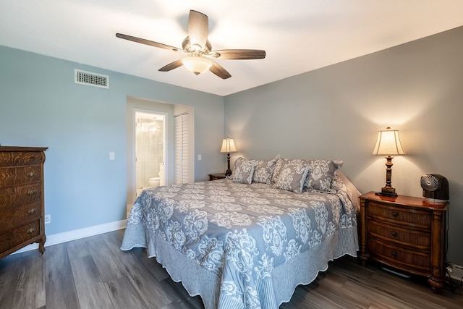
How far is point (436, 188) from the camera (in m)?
1.956
